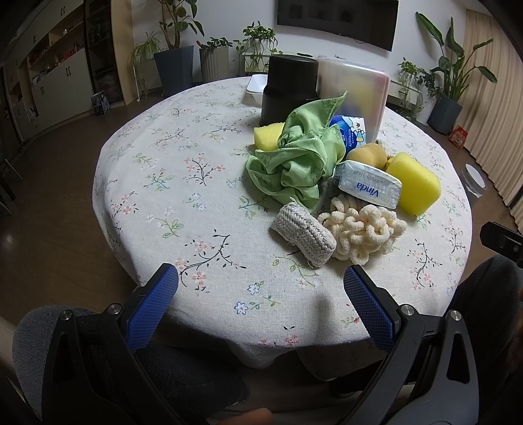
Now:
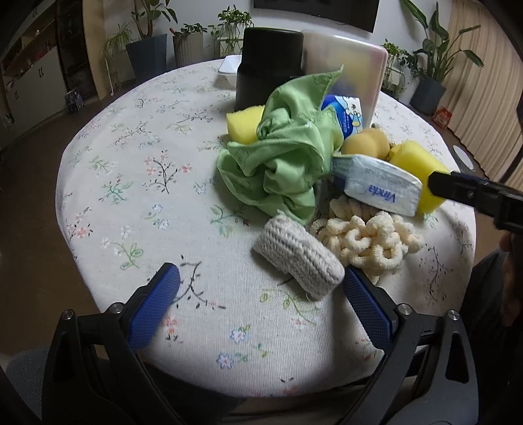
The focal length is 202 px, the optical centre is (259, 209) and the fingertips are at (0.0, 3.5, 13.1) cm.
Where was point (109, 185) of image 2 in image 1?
[153, 176]
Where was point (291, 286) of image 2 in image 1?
[297, 256]
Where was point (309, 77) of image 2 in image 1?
[318, 101]
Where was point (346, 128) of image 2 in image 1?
[351, 143]
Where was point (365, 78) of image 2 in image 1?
[370, 100]
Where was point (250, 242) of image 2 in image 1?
[268, 223]
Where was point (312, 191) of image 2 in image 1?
[317, 187]
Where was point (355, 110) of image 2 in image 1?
[359, 128]
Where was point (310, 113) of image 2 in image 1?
[318, 130]
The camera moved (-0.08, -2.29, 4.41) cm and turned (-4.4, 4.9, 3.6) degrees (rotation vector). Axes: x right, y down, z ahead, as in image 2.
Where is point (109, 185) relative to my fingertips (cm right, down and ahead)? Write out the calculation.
In image 1: (153, 176)
Lens distortion: too large to triangulate
Depth ~ 15.3 cm
Right of the camera ~ -14.3 cm
Down from the camera ~ -2.3 cm
Offset = (right, down, depth) - fingertips = (-14.3, -2.3, 15.3) - (0.0, 3.5, 13.1) = (-14.3, -5.8, 2.2) cm
If I closed now, would that point be between the fingertips? no
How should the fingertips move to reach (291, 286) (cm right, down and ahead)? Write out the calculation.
In image 1: (297, 256)
Lens distortion: small
Corrected for the turn = (297, 256) rotated by (4.4, -4.9, -3.6) degrees = (281, 238)
Shift in y = 238 - 286 = -48 px
Pixels from centre = 238 - 209 = 29 px
Depth = (focal length * move down - pixels from centre * move ahead) / shift = (202 * (-2.29) - 29 * 4.41) / (-48) = (-462.58 - 127.89) / (-48) = -590.47 / (-48) = 12.3 cm
Right of the camera ~ 2.1 cm
Down from the camera ~ 5.0 cm
Offset = (right, down, depth) - fingertips = (2.1, 5.0, 12.3) - (0.0, 3.5, 13.1) = (2.1, 1.5, -0.8) cm
If I closed now, would that point be between the fingertips? maybe
